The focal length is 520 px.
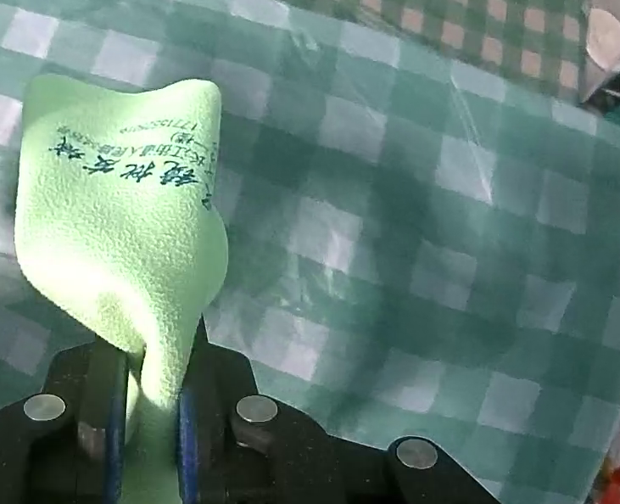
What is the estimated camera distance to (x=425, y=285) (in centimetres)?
27.4

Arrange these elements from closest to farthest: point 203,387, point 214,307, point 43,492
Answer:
point 43,492 < point 203,387 < point 214,307

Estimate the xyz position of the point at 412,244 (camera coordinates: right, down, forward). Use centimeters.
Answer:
(5.5, -0.3, 27.5)

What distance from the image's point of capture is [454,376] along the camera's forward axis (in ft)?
0.891

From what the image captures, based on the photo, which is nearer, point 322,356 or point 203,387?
point 203,387

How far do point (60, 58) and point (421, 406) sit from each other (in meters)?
0.283

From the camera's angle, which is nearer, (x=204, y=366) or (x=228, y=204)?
(x=204, y=366)

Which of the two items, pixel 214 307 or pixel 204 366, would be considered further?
pixel 214 307

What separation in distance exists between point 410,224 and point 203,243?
19.1 centimetres

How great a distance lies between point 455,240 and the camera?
10.90 inches

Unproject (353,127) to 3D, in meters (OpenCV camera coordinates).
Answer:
(0.025, -0.065, 0.276)

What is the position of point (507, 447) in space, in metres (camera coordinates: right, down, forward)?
(0.120, 0.112, 0.272)

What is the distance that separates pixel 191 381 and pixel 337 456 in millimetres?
30

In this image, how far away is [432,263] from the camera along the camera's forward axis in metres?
0.275

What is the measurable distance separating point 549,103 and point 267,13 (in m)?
0.178

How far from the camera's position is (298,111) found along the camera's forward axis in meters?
0.274

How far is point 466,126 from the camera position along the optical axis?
281 mm

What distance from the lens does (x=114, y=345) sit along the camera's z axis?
0.094 metres

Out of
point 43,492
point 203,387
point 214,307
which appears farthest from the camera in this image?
point 214,307

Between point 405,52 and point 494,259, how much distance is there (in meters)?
0.124

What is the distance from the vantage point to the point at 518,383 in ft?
0.902

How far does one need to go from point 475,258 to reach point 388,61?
4.61 inches

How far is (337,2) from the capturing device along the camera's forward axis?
0.621 m
